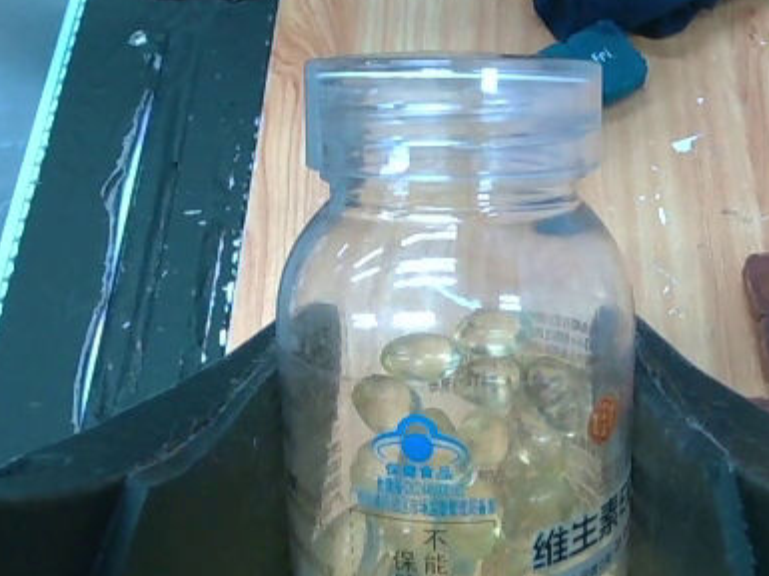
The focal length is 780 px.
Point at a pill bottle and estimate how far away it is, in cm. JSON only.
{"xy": [454, 325], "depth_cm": 8.7}
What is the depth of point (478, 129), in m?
0.09
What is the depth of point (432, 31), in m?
0.44
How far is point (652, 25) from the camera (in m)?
0.42
